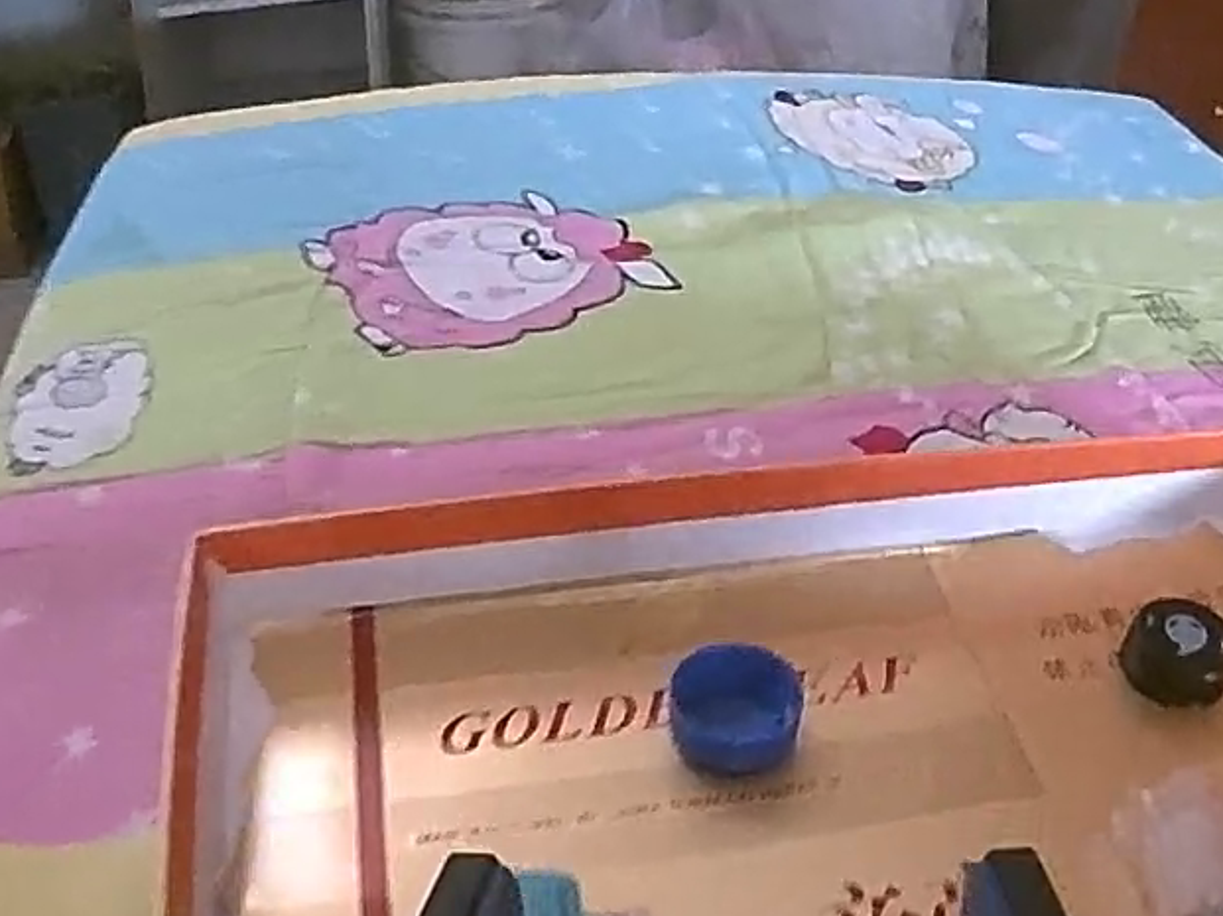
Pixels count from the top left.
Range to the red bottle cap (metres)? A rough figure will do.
Not found
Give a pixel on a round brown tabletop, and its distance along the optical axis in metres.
Round brown tabletop not visible
Find the orange-rimmed shallow box. Give the pixel, then the depth in metres.
1092,836, 0.26 m
Point to the black cap, then give the depth in metres.
1182,653, 0.29 m
Where in the image do you see the striped sheep-print cloth, and how far from the camera (in metres)?
568,259, 0.43 m
Locate the blue bottle cap with one point.
739,712
